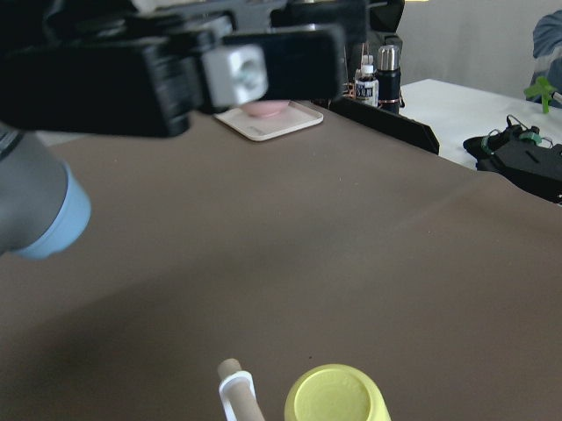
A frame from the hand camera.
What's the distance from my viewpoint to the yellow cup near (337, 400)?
22.6 centimeters

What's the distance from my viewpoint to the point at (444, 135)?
117.3 centimeters

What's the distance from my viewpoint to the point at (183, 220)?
71.5 centimeters

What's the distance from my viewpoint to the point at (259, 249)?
62.1 centimeters

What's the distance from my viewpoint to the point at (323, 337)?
46.7 centimeters

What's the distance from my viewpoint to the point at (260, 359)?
45.1 centimeters

